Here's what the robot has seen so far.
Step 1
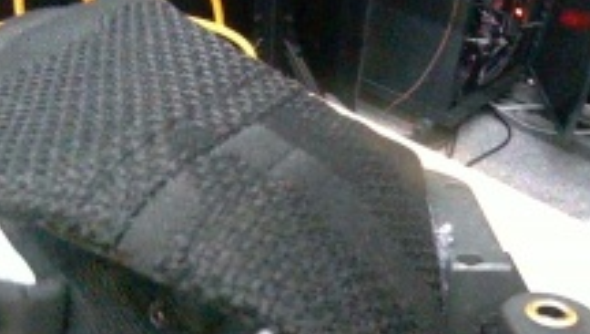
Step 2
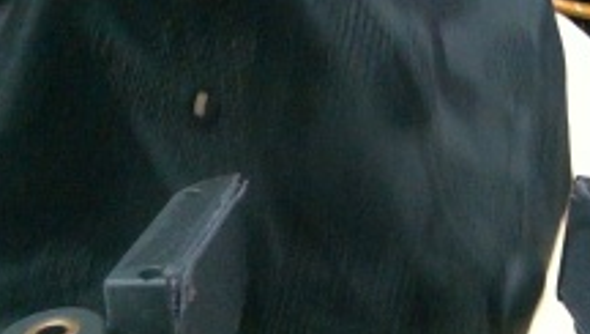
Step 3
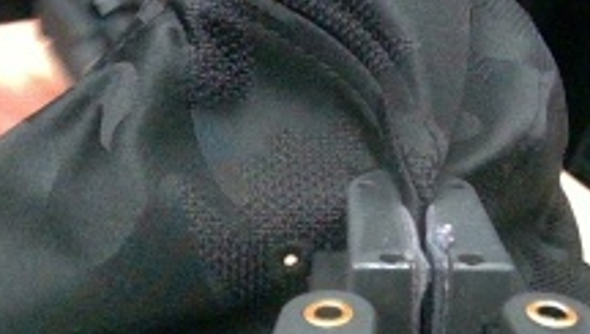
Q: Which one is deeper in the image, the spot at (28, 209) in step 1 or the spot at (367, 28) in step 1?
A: spot at (367, 28) in step 1
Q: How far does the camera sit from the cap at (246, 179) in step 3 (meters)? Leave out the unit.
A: 0.11
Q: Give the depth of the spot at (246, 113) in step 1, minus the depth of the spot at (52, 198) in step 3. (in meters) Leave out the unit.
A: -0.04
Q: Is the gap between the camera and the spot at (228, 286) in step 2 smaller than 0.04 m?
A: no
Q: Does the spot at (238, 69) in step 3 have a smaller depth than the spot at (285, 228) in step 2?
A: yes
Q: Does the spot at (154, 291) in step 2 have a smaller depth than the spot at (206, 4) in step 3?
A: yes
